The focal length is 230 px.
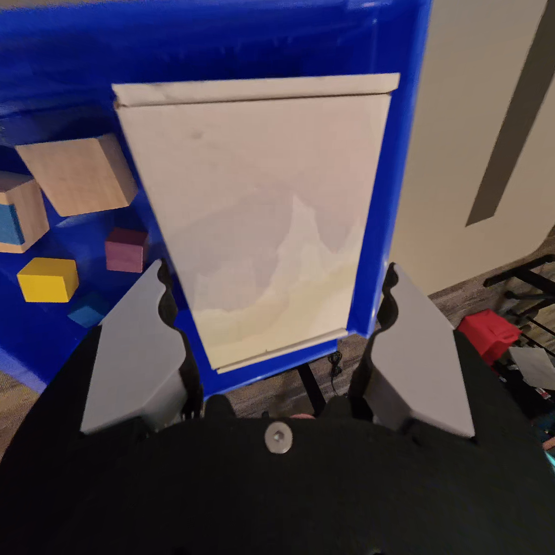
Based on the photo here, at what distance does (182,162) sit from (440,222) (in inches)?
12.90

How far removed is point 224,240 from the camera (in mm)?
111

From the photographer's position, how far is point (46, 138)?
15.0cm

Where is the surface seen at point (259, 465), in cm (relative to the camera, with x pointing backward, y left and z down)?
(-4.5, 0.3, 3.7)

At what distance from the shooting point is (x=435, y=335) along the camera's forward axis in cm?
7.9

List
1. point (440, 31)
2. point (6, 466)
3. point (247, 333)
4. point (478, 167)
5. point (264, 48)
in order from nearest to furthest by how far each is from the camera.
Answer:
point (6, 466)
point (264, 48)
point (247, 333)
point (440, 31)
point (478, 167)

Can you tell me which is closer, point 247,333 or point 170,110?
point 170,110

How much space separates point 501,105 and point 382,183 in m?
0.23

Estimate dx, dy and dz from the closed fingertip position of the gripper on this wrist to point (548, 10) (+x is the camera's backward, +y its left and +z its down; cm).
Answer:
(-4.3, -22.8, -21.0)

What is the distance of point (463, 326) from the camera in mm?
2052

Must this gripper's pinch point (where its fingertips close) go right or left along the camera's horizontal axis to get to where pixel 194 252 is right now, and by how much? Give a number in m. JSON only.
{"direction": "left", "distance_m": 0.040}

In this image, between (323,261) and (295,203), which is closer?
(295,203)

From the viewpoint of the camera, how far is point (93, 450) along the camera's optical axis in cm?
5.1

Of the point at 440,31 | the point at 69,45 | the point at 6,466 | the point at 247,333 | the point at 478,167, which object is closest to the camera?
the point at 6,466

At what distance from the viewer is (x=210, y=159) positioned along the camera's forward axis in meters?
0.09

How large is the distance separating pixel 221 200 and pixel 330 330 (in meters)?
0.13

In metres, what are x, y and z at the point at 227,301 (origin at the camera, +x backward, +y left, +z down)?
(-0.132, 0.029, 0.014)

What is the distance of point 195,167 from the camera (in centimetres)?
9.1

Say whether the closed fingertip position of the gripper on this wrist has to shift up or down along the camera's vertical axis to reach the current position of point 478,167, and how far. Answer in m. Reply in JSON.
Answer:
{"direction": "up", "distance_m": 0.112}

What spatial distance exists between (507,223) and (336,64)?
378 mm

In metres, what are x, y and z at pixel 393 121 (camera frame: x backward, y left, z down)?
(-0.116, -0.057, -0.077)

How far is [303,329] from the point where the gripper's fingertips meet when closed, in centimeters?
5.7

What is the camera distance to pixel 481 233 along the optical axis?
33.9 cm

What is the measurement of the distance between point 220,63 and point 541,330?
4.00m

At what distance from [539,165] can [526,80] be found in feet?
0.41

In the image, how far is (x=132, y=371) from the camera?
6.7 centimetres

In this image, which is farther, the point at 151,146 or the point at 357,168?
the point at 357,168
